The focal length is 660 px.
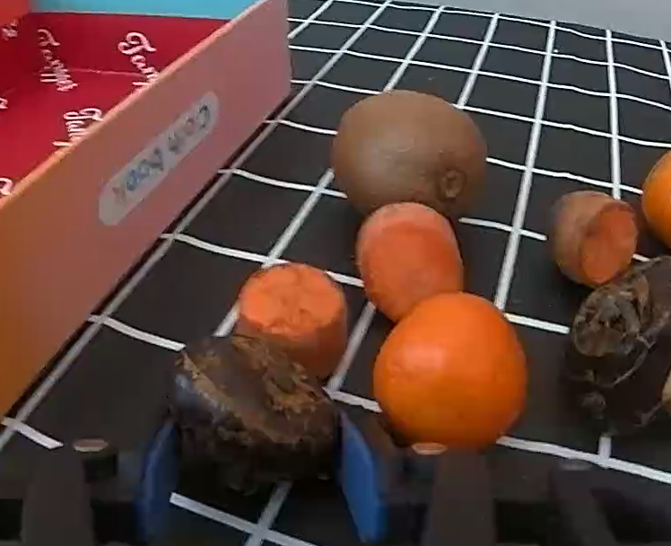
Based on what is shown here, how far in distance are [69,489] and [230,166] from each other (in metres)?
0.210

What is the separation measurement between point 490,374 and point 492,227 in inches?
4.18

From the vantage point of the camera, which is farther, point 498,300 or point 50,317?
point 498,300

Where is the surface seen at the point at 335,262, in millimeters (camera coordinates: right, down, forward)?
(0, -3, 227)

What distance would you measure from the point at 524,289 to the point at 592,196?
0.038 m

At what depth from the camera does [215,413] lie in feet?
0.399

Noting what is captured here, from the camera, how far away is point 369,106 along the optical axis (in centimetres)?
22.9

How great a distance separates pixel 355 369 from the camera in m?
0.190

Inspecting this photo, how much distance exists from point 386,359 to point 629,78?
0.915 feet

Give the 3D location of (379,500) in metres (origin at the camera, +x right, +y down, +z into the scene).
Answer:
(0.007, 0.033, 0.094)

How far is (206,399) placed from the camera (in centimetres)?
12.2

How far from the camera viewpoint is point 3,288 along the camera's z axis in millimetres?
160

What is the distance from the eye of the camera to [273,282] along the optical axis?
0.185 m

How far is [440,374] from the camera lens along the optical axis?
0.147 meters

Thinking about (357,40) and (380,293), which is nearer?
(380,293)

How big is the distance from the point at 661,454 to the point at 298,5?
0.382 m

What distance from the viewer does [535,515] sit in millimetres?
87

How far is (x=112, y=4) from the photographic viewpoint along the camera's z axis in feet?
1.068

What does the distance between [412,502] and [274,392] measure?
4.3cm

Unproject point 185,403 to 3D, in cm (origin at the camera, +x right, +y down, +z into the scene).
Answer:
(-2.8, 2.5, 12.3)

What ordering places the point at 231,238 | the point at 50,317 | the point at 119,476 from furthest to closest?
the point at 231,238, the point at 50,317, the point at 119,476

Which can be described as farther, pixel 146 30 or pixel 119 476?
pixel 146 30

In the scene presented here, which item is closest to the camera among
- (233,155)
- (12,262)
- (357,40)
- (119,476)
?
(119,476)
